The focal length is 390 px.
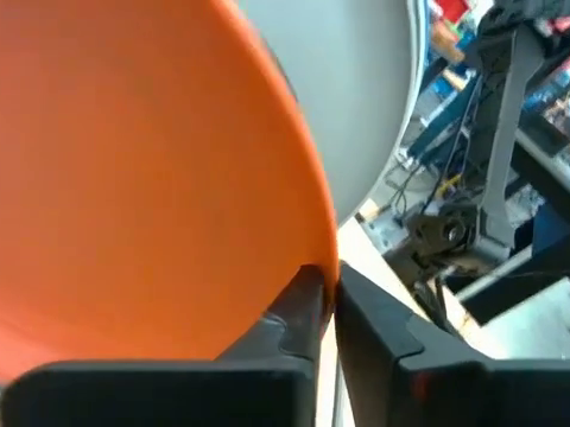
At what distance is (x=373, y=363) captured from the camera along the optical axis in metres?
0.069

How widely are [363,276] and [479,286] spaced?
989 millimetres

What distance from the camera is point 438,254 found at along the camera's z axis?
0.431m

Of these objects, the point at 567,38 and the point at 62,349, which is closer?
the point at 62,349

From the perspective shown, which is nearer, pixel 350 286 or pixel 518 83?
pixel 350 286

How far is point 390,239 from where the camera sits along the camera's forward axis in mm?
553

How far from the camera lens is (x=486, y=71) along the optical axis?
456 millimetres

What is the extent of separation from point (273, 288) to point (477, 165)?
39.0 cm

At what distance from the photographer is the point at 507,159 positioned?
0.439 m

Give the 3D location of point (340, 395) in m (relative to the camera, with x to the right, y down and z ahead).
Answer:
(0.051, 0.168, 0.351)

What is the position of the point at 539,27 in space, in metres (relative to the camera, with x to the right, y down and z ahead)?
(0.288, -0.210, 0.429)

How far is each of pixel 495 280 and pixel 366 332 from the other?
1.026 metres

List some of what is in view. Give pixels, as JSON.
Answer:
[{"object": "orange plate", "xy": [84, 178]}]

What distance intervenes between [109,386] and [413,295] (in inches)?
19.26

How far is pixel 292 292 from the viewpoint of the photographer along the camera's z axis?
0.275 feet

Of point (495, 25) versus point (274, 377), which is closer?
point (274, 377)

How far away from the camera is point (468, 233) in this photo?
1.349ft

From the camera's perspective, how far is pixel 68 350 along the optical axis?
0.166 meters
